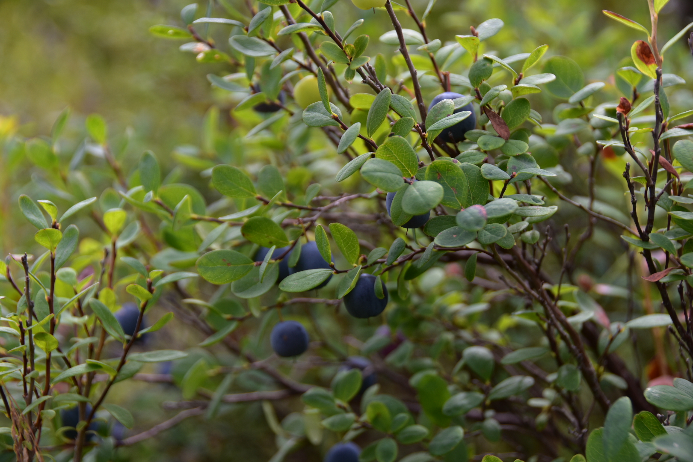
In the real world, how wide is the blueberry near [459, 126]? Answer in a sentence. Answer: My estimate is 1.0 cm.
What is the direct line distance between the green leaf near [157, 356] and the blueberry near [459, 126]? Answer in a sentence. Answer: I'd say 7.8 cm.
